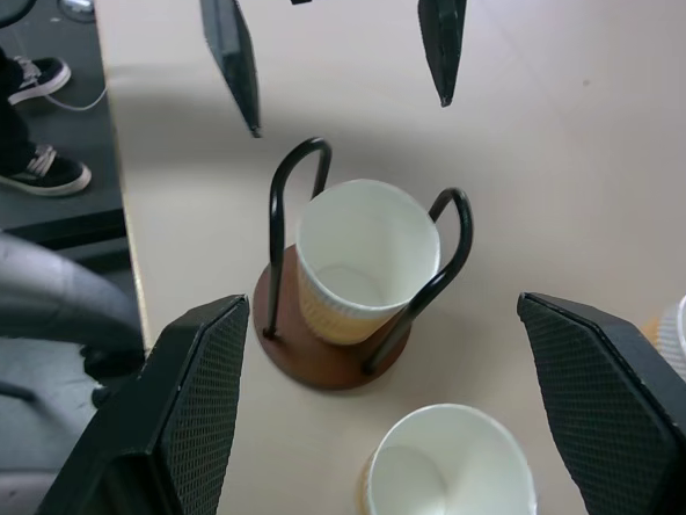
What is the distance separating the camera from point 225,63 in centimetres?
16.5

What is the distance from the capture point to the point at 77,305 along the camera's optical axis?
1.644 feet

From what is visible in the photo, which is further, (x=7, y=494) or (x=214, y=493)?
(x=7, y=494)

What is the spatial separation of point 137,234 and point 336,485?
208 mm

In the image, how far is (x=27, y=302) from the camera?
1.462 ft

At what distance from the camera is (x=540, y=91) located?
458 mm

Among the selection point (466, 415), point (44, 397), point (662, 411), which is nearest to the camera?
point (662, 411)

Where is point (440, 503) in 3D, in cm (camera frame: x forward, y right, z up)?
(25.6, 5.5, -14.0)

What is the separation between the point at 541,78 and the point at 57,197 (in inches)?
48.02

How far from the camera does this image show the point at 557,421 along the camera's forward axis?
87 mm

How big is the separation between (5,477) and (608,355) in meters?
0.490

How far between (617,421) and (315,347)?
0.229 meters

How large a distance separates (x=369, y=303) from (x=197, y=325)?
0.772 feet

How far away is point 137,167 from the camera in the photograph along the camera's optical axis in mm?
337

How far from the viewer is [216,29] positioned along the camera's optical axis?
166 millimetres

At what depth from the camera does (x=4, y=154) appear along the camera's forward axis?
103.2cm

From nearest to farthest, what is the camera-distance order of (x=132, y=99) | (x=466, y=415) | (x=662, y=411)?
(x=662, y=411) < (x=466, y=415) < (x=132, y=99)

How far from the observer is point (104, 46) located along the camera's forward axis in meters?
0.384

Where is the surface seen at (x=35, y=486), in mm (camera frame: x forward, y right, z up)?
(387, -269, -200)

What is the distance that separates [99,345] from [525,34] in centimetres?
63.2

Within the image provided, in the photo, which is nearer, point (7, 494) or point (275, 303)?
point (275, 303)

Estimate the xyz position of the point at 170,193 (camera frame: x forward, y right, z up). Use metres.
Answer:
(0.332, -0.126, 0.047)

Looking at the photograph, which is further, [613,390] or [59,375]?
[59,375]
